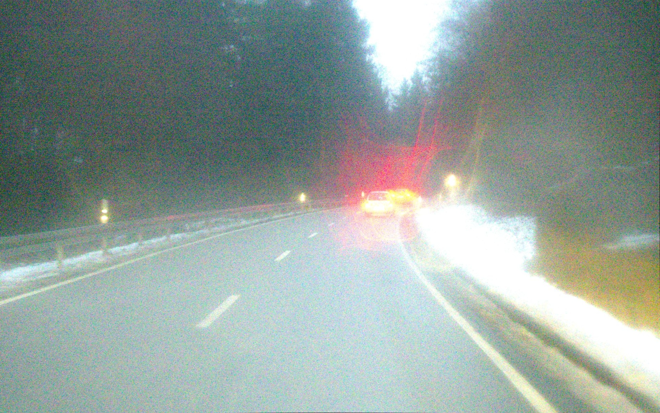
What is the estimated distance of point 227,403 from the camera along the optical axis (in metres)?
8.73

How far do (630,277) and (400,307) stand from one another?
4.30 meters

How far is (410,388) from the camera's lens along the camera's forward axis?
940 cm

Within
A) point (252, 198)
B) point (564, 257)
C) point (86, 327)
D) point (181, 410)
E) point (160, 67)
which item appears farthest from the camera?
point (252, 198)

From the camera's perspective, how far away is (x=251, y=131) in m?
79.5

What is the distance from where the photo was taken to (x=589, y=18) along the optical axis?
30.1 meters

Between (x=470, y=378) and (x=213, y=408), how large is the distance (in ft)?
8.00

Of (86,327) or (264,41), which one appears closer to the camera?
(86,327)

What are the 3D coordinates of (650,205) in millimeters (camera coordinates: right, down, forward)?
(3479, 40, 12706)

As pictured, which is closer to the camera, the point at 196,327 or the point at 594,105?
the point at 196,327

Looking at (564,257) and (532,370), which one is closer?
(532,370)

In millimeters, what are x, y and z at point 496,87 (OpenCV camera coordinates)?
(6259, -4237, 43693)

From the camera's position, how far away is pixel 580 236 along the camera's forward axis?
49.0ft

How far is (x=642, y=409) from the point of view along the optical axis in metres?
8.22

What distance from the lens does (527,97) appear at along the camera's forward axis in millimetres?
43433

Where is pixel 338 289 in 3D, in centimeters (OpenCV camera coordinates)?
(16, 136, 1851)

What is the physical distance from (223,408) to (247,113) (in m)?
61.4

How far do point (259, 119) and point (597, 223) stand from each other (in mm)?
66264

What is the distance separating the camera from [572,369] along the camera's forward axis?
10.3 m

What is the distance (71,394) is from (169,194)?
4444cm

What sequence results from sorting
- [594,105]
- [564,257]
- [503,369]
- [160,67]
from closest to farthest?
[503,369] → [564,257] → [594,105] → [160,67]

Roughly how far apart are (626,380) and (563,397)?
0.52 m

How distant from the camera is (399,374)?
1007 cm
